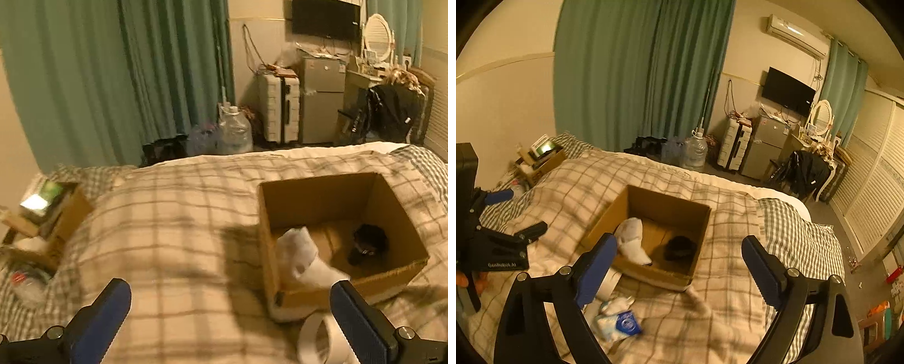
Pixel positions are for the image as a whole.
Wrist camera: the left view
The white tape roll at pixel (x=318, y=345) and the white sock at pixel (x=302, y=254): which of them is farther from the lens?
the white sock
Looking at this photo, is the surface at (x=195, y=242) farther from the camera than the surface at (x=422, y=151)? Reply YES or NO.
NO
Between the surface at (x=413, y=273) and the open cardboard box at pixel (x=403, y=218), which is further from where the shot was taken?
the open cardboard box at pixel (x=403, y=218)
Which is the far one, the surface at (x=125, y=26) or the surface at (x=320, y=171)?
the surface at (x=125, y=26)
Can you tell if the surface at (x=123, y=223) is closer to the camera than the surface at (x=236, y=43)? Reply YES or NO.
YES
